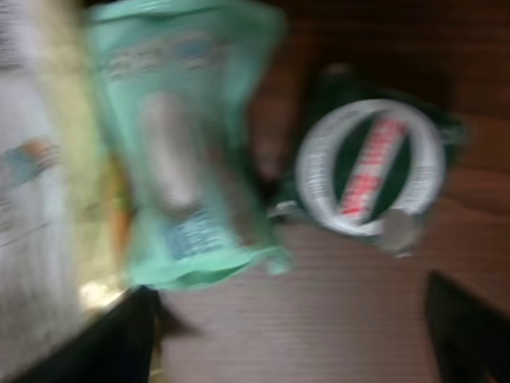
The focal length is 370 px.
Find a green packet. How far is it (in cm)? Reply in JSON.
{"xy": [381, 140], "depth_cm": 14.3}
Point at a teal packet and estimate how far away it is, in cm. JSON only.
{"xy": [182, 44], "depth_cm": 12.7}
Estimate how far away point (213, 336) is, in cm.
18.9
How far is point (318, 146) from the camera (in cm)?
14.3
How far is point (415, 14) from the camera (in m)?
0.157
